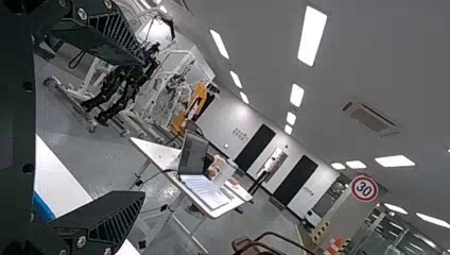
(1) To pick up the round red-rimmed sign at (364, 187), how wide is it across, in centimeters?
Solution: 46.8 centimeters
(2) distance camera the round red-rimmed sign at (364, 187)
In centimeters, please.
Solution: 422.6 centimeters
